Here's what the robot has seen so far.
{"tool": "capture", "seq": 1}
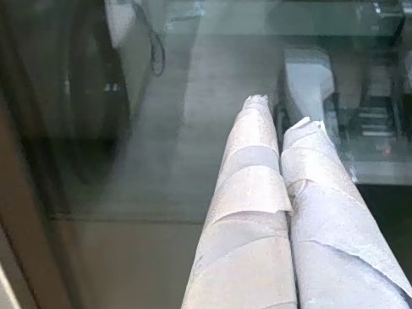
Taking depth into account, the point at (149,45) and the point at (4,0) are 0.18 m apart.
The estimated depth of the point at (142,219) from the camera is 0.90 m.
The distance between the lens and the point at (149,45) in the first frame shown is 0.69 m.
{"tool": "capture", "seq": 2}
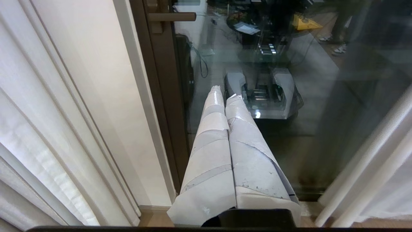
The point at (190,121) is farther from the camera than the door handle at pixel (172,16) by 0.33 m.
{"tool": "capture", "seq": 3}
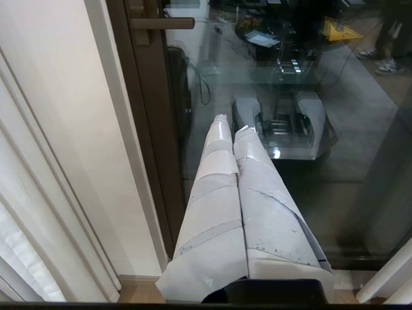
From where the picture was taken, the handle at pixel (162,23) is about 0.55 m away.
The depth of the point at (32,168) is 0.62 m.
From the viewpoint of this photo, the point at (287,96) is 0.69 m away.
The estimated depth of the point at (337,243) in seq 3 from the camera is 1.18 m.
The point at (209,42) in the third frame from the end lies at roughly 0.69 m from the camera.
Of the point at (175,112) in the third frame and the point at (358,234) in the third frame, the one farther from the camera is the point at (358,234) in the third frame.
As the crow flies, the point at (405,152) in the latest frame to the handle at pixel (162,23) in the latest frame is 0.75 m.
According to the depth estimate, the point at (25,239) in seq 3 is 0.65 m from the camera.
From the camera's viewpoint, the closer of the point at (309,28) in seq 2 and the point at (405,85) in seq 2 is the point at (309,28) in seq 2.
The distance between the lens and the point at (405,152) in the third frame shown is 0.80 m.
